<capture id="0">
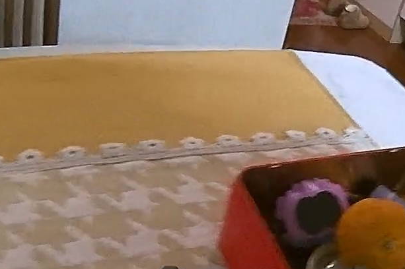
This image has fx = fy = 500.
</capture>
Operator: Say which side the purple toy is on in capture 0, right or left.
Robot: right
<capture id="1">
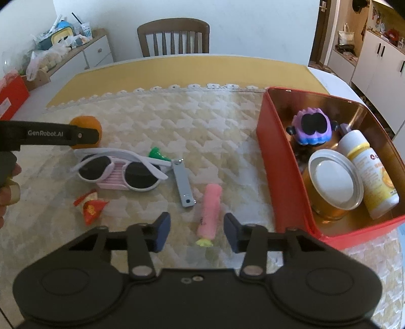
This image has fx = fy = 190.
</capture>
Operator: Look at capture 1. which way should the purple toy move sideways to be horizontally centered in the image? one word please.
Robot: left
